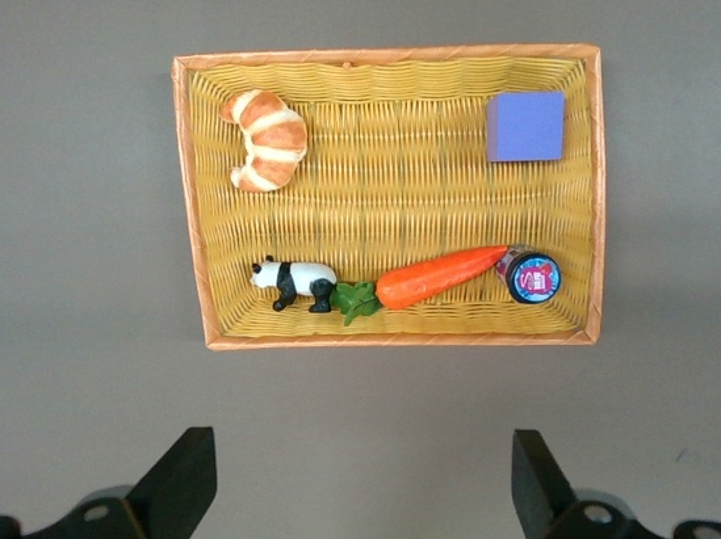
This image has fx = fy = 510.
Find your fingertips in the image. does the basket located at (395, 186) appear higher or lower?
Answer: higher
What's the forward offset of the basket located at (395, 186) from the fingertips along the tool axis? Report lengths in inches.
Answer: 15 in
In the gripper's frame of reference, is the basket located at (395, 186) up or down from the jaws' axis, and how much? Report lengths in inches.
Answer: up 5 in
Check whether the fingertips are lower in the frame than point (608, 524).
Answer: no
